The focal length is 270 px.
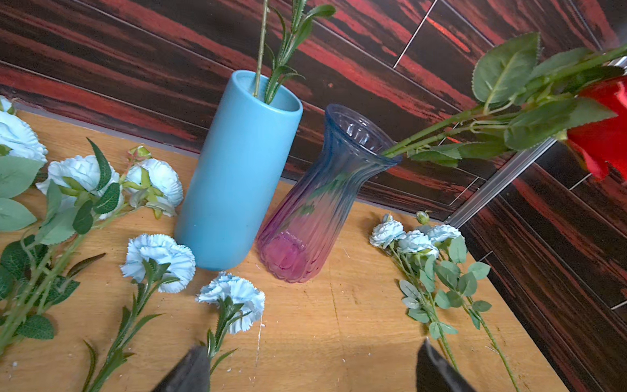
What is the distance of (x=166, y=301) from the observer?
28.4cm

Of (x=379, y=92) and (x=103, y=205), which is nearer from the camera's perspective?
(x=103, y=205)

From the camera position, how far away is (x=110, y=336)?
9.41 inches

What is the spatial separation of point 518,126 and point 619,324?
0.635 m

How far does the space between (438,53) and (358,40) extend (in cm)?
15.6

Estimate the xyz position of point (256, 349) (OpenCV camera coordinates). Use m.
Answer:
(-0.064, 0.161, 0.296)

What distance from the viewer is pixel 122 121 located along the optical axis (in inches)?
16.65

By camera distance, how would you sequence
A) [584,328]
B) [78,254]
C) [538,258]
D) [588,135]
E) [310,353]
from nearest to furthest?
[588,135] → [78,254] → [310,353] → [584,328] → [538,258]

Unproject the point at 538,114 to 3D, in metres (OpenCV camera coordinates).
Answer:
(0.159, -0.054, 0.199)

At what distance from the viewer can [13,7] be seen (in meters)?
0.315

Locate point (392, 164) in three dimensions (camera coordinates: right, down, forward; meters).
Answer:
(0.083, -0.031, 0.291)

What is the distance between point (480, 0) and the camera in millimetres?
449

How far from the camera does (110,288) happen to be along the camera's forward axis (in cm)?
26.5

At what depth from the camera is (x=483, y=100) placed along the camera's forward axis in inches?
8.15

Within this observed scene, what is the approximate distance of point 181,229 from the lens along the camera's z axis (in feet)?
1.036

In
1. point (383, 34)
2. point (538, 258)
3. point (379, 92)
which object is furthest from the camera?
point (538, 258)

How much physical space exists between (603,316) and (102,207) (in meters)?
0.895

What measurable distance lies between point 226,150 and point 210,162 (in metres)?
0.026

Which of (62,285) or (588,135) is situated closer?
(588,135)

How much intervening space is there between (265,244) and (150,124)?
0.897ft

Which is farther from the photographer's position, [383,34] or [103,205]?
[383,34]

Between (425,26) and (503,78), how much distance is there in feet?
1.054

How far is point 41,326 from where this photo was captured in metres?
0.214
